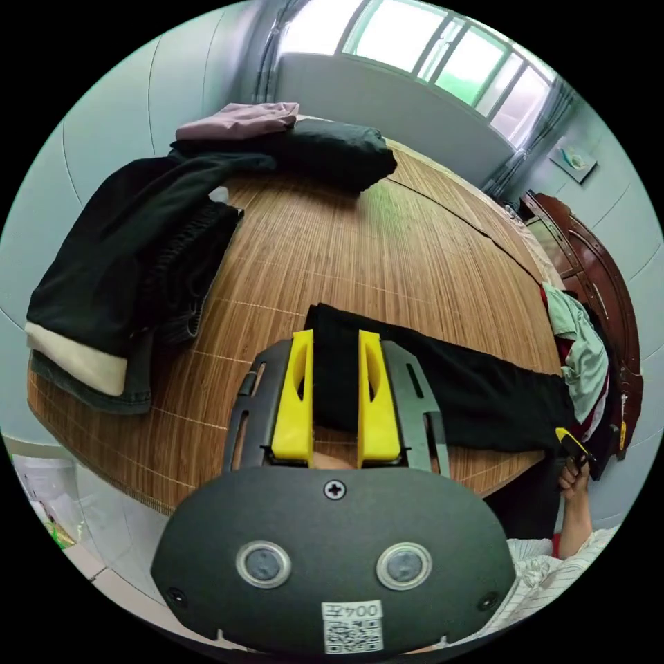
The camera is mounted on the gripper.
The spot at pixel (254, 450) is at a depth of 5.9 centimetres.
Relative to the camera, the spot at pixel (163, 407) sits at a depth of 16.0 centimetres.
Looking through the camera, the spot at pixel (451, 214) is about 54.8 centimetres away.
The estimated depth of the spot at pixel (346, 262) from the camera is 30.4 centimetres.
distance from the spot at pixel (254, 450) to the spot at pixel (246, 236) is roughly 31.9 centimetres
